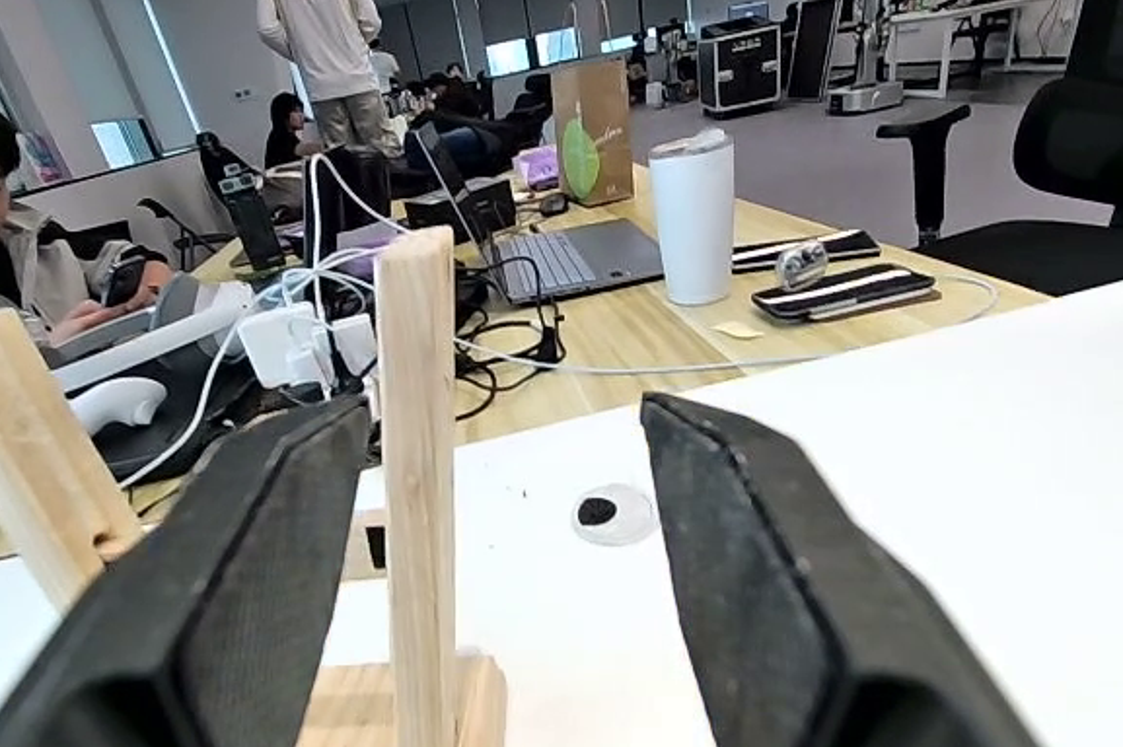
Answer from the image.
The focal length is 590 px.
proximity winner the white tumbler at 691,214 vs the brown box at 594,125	The white tumbler.
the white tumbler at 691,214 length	18.0 centimeters.
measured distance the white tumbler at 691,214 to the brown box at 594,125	67.1 centimeters.
